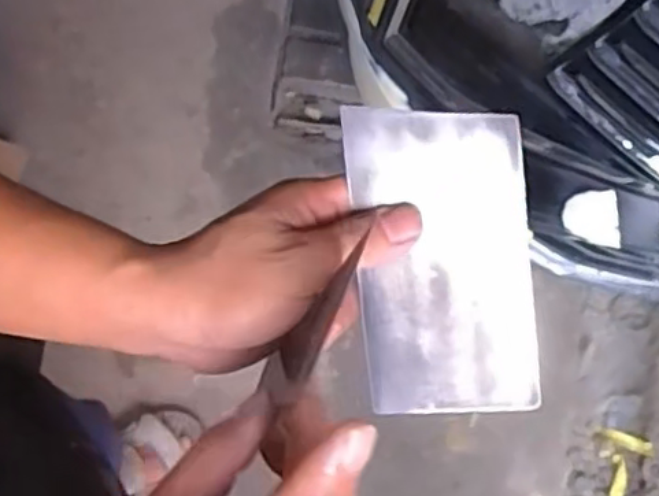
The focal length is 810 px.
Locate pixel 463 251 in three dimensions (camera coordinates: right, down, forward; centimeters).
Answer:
(5.7, 0.1, 34.9)

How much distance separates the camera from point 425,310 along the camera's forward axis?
0.359 meters

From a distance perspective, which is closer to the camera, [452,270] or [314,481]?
[314,481]

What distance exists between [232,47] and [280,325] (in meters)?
1.339

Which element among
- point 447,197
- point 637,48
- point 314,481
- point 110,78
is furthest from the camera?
point 110,78

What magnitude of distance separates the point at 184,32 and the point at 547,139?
2.802ft

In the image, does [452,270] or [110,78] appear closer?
[452,270]

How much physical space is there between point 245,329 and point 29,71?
143.1cm

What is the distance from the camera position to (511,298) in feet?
1.151

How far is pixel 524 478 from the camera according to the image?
4.585 feet

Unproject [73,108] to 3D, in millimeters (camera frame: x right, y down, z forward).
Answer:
(-510, -276, 1585)

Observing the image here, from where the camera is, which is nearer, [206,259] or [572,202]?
[206,259]

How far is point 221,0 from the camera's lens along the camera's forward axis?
5.301 ft

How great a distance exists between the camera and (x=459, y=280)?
35.2 centimetres

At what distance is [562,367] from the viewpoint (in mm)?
1456

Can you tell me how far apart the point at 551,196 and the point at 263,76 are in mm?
725

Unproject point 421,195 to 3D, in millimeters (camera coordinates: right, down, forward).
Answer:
(39, -23, 347)

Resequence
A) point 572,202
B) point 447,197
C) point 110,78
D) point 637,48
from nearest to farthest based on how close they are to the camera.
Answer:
1. point 447,197
2. point 637,48
3. point 572,202
4. point 110,78

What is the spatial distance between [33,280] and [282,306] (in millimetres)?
111

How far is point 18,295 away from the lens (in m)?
0.352

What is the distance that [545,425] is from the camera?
4.681 ft

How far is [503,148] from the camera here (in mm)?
340

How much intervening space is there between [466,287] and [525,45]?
0.644 meters
